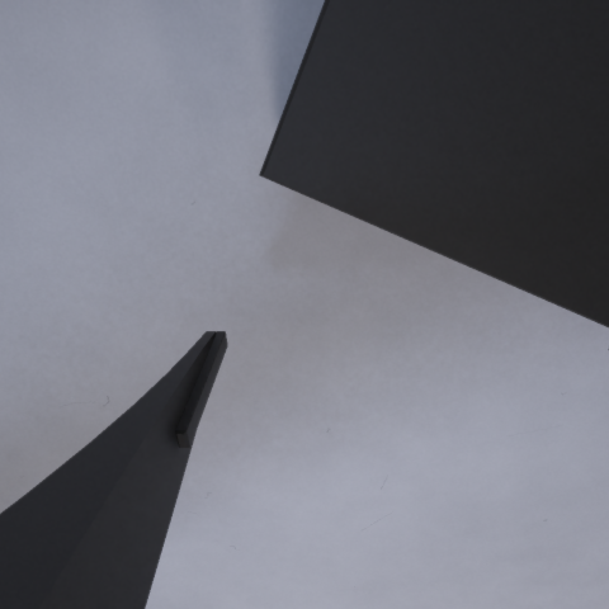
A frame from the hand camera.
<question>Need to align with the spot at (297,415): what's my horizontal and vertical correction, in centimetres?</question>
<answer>Left by 3.6 cm; down by 6.0 cm.</answer>
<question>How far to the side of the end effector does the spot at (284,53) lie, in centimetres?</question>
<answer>Left by 3.2 cm.</answer>
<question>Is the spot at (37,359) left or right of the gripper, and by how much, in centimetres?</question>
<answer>Left by 12.3 cm.</answer>
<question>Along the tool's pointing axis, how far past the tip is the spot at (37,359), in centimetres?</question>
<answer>3.3 cm.</answer>
